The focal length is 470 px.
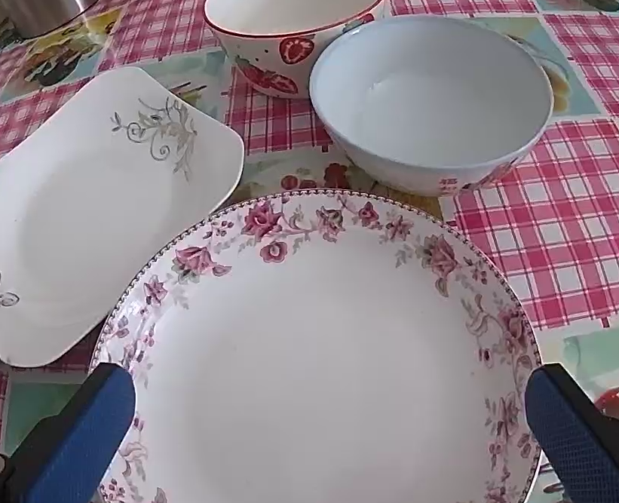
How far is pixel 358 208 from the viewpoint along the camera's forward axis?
0.666 ft

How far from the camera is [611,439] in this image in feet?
0.223

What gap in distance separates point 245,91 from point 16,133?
20.6 cm

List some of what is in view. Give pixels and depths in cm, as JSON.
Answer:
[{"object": "strawberry bowl", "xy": [295, 19], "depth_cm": 31.1}, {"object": "round counter", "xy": [616, 198], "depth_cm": 21.4}, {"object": "square white plate", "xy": [96, 213], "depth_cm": 25.3}, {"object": "floral plate", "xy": [322, 395], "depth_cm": 18.5}]

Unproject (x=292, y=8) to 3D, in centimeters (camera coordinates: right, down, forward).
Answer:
(-1.3, -17.7, 30.4)

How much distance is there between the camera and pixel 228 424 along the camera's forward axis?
18.4 centimetres

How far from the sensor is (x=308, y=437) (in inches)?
6.95

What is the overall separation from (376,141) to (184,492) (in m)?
0.183

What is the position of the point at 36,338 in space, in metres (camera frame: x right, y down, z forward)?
(-0.134, 0.044, 0.196)

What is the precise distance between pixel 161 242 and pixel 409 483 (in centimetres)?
16.5

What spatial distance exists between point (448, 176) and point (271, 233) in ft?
0.278

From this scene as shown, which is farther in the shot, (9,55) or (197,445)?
(9,55)

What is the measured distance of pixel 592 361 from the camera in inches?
6.88

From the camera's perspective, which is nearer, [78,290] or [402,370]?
[402,370]

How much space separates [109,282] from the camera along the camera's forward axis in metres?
0.227

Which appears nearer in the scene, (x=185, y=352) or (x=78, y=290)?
(x=185, y=352)

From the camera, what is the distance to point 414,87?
0.235 metres

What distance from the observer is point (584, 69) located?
26.6 centimetres
